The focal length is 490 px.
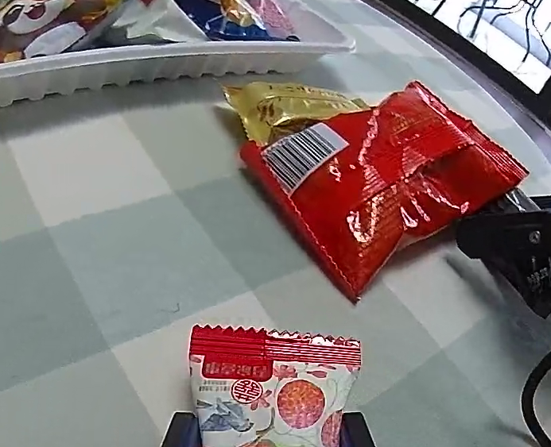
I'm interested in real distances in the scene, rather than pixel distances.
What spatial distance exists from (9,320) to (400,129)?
0.173 meters

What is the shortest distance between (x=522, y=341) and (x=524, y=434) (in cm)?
5.1

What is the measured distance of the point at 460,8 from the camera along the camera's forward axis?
100.82 inches

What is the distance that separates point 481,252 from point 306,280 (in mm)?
89

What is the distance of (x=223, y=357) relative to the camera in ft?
0.403

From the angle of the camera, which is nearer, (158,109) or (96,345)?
(96,345)

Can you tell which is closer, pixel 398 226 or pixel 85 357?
pixel 85 357

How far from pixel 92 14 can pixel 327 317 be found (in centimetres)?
17.7

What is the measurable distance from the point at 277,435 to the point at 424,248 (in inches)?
5.48

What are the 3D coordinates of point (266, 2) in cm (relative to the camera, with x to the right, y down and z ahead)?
(-0.5, -15.1, 30.9)

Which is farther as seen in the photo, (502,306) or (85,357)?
(502,306)

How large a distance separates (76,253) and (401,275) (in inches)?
5.15

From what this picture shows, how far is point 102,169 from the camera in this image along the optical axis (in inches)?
7.67

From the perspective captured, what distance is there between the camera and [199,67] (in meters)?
0.250

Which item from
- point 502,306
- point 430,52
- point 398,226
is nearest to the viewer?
point 398,226

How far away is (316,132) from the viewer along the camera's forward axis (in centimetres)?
20.7

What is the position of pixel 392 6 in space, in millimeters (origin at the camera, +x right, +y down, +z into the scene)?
(627, -1203, 2453)

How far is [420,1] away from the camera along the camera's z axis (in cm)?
257.9

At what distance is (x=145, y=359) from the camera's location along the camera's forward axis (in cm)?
14.3

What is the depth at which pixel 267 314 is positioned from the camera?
0.168 metres

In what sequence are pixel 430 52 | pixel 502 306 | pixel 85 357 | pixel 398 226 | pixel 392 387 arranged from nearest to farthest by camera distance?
pixel 85 357 → pixel 392 387 → pixel 398 226 → pixel 502 306 → pixel 430 52

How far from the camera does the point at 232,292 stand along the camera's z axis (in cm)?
17.0

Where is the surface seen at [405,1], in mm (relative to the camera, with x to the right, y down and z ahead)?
(691, -1217, 2403)
